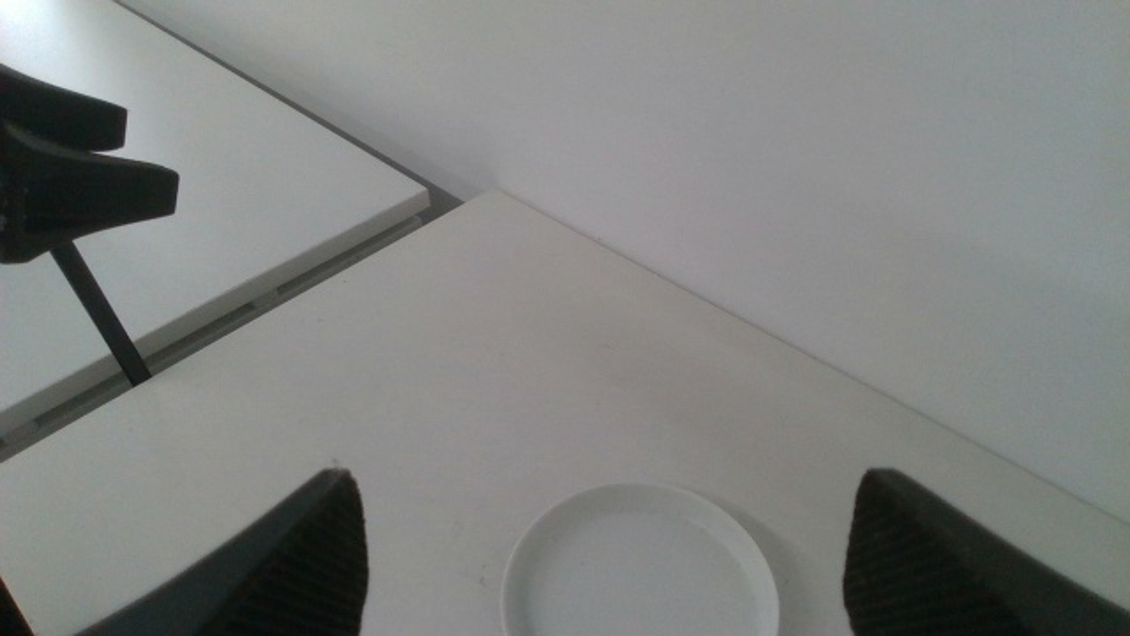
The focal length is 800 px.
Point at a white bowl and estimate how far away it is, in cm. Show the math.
Pixel: (640, 564)
Edges: (511, 560), (765, 560)
Apparent size = 765 - 511 = 254 px
Actual size ≈ 17.9 cm
Depth = focal length * actual size / apparent size = 800 * 17.9 / 254 = 56.4 cm
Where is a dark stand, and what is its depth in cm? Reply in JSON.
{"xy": [103, 315], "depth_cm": 67.7}
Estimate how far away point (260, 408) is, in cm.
69.7
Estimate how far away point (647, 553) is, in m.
0.58
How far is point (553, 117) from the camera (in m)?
0.81
